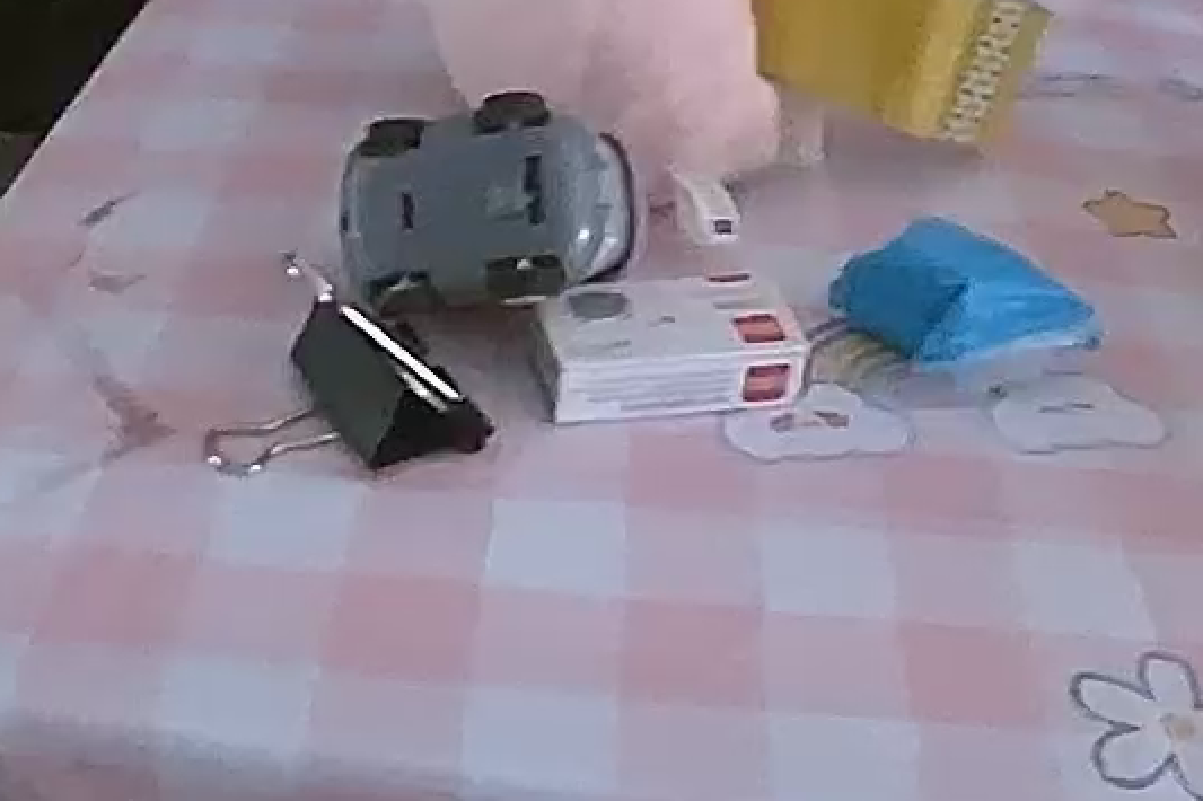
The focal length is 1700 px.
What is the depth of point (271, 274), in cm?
38.5
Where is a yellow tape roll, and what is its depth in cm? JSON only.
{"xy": [910, 41], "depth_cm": 39.8}
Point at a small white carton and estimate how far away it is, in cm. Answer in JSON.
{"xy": [673, 357], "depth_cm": 34.3}
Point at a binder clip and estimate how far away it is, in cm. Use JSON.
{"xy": [380, 391], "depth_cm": 33.0}
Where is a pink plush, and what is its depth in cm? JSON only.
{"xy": [628, 19], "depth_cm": 36.8}
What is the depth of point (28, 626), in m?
0.296
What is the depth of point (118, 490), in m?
0.325
